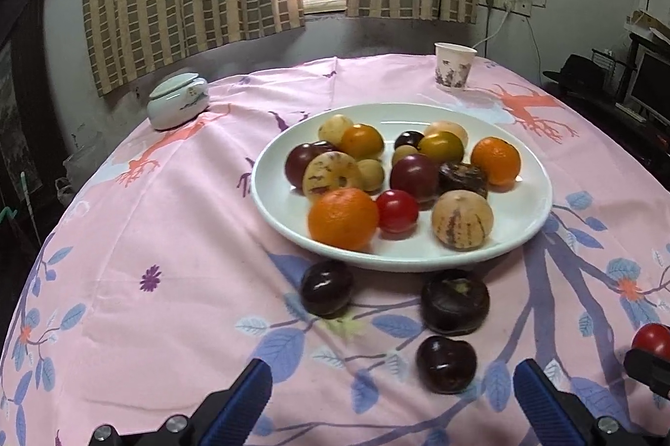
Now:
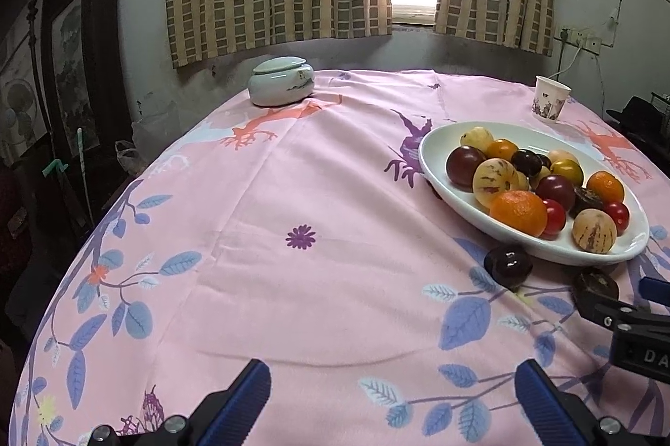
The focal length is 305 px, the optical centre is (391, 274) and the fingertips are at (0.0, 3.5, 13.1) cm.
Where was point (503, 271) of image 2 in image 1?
[310, 297]
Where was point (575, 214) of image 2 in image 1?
[435, 201]
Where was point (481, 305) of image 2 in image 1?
[293, 337]
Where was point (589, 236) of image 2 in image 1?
[446, 228]
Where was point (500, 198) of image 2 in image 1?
[322, 200]
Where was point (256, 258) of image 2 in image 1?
[119, 305]
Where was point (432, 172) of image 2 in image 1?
[257, 183]
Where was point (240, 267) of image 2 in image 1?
[108, 316]
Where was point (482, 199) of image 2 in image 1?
[311, 203]
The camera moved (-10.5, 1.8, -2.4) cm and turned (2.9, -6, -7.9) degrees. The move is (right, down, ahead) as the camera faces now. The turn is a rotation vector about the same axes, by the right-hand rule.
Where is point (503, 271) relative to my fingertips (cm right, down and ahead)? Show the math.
Same point in image 1: (310, 297)
Lens distortion: small
Corrected for the turn = (310, 297) rotated by (-2.9, 6, 7.9) degrees = (340, 303)
Parallax in x = 340 - 503 = -163 px
Pixels from centre = 340 - 391 = -51 px
Depth = (focal length × move right - pixels from centre × move ahead) / parallax = (305 × (-10.5) - (-51) × (-2.4)) / (-163) = (-3202.5 - 122.4) / (-163) = -3324.9 / (-163) = 20.4 cm
Right of the camera ≈ 7.9 cm
Down from the camera ≈ -0.2 cm
Offset = (right, down, depth) - fingertips = (7.9, -0.2, 20.4) - (0.0, 3.5, 13.1) = (7.9, -3.7, 7.3) cm
Between the fingers? no
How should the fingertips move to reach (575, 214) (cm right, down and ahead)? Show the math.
Same point in image 1: (435, 201)
Lens distortion: too large to triangulate
Estimated depth ≈ 26.5 cm
Right of the camera ≈ 18.9 cm
Down from the camera ≈ -6.1 cm
Offset = (right, down, depth) - fingertips = (18.9, -6.1, 26.5) - (0.0, 3.5, 13.1) = (18.9, -9.6, 13.4) cm
Between the fingers? no
